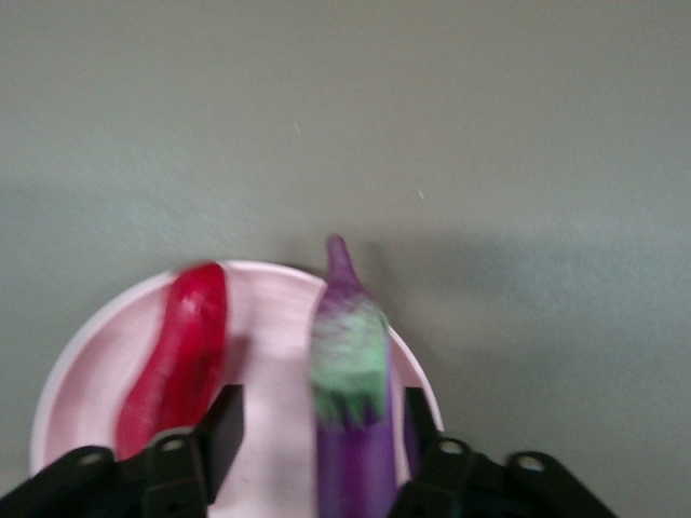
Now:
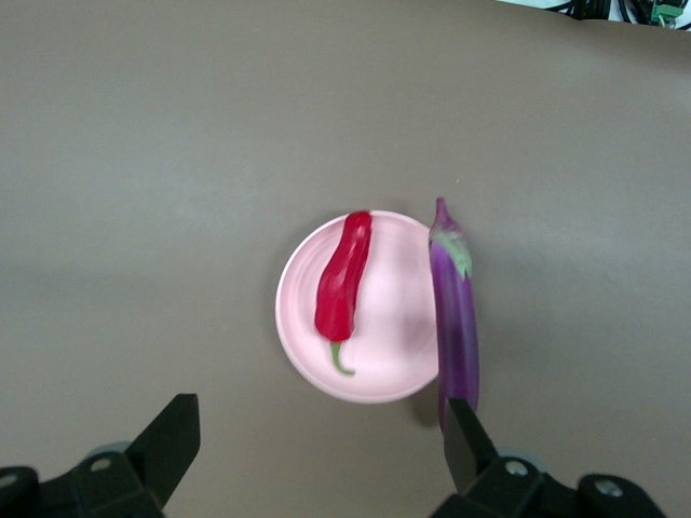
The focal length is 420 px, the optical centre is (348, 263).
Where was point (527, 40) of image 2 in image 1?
out of view
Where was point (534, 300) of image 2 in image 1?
[577, 424]
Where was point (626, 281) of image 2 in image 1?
out of view
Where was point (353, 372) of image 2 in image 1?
out of view
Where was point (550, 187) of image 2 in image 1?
[603, 204]
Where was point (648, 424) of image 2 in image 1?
out of view
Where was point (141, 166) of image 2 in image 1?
out of view
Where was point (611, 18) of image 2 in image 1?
out of view
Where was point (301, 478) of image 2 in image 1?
out of view
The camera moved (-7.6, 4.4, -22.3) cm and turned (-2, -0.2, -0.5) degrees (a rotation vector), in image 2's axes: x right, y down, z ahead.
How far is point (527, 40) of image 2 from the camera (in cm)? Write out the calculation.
Same point in image 1: out of view, so can't triangulate
Depth by eye ~ 44.1 cm
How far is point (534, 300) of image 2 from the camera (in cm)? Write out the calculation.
Same point in image 1: (577, 424)
Lens distortion: small
With the camera's turn undone = (577, 424) rotated by (2, 0.2, 0.5) degrees = (575, 410)
Disparity in y = 410 - 300 = 110 px
Pixels from centre = 410 - 263 = 147 px
Depth = (focal length * move down - pixels from centre * move ahead) / disparity = (420 * 4.4 - 147 * (-22.3)) / 110 = (1848 - (-3278.1)) / 110 = 5126.1 / 110 = 46.6 cm
